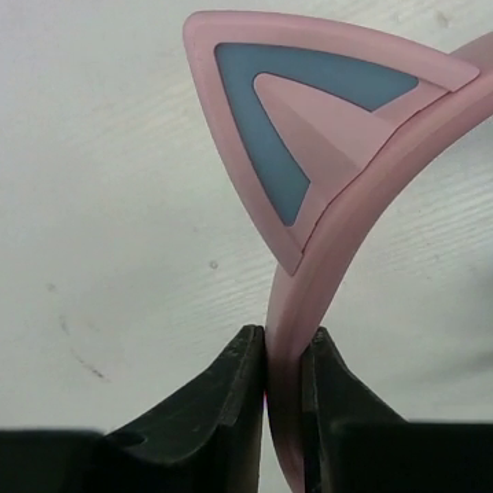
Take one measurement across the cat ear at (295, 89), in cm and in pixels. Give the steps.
True span ≈ 4.0 cm
Opposite edges: (213, 13), (371, 160)
Apparent span = √((371 - 213)² + (160 - 13)²) = 216 px
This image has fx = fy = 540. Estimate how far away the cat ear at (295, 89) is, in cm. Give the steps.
Distance from the camera = focal length · true span / apparent span = 540 · 4.0 / 216 = 10.0 cm
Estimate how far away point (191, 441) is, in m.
0.071
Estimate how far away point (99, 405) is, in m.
0.317
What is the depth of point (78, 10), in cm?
25.6
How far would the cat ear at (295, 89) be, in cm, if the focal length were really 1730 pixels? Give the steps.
Distance from the camera = focal length · true span / apparent span = 1730 · 4.0 / 216 = 32.0 cm
